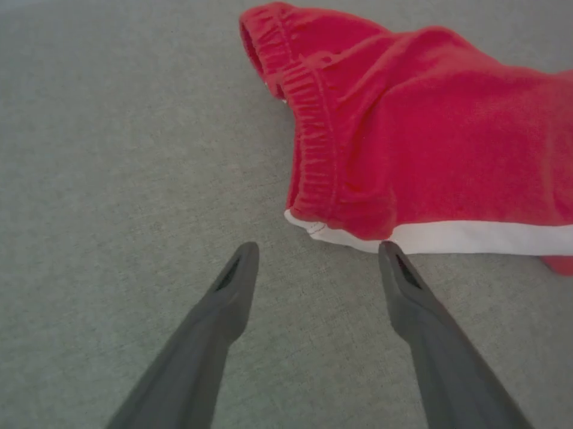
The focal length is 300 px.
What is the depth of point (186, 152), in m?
0.18
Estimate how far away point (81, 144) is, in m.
0.17
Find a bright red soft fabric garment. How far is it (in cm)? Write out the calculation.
Location: (468, 154)
Edge pixels: (430, 252), (463, 39)
Size in the image = sqrt((463 - 430)^2 + (252 - 39)^2) = 216 px
True size ≈ 11.5 cm
Depth = focal length * true size / size in the image = 300 * 11.5 / 216 = 16.0 cm
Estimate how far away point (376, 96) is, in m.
0.13
